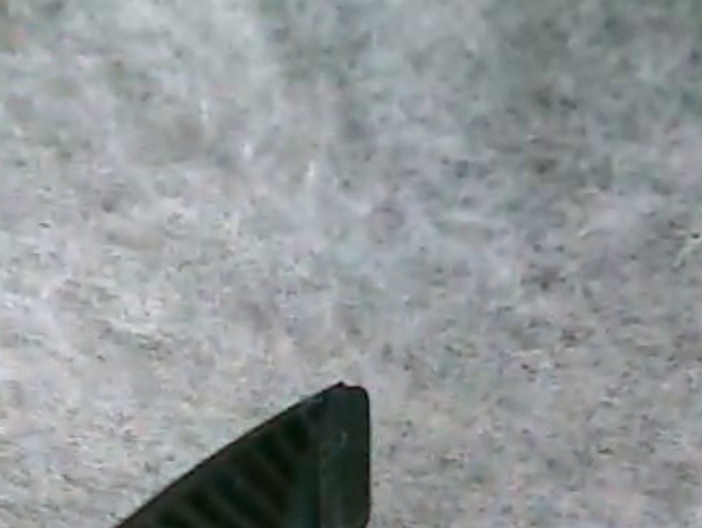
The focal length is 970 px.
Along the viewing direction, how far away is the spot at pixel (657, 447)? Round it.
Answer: about 16 centimeters
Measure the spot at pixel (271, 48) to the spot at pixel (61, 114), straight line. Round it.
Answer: about 3 centimeters
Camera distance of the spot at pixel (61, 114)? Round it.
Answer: about 14 centimeters
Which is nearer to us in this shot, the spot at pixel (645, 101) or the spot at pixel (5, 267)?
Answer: the spot at pixel (645, 101)
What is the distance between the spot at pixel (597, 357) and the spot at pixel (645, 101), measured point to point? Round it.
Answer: about 5 centimeters
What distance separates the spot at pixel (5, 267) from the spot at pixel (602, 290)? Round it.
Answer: about 10 centimeters
